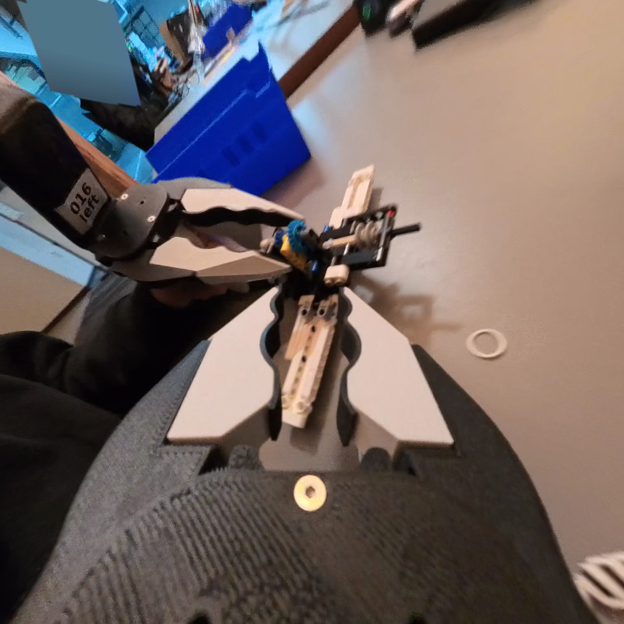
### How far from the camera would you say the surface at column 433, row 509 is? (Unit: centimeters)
4.8 cm

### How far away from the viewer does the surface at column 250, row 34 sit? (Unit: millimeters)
1069 mm

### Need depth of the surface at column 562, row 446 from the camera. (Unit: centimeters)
11.4 cm

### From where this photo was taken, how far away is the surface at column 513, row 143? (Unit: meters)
0.197 m

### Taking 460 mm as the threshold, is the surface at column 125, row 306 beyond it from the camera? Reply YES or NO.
NO

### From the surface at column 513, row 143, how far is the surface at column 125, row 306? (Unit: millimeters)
369 mm

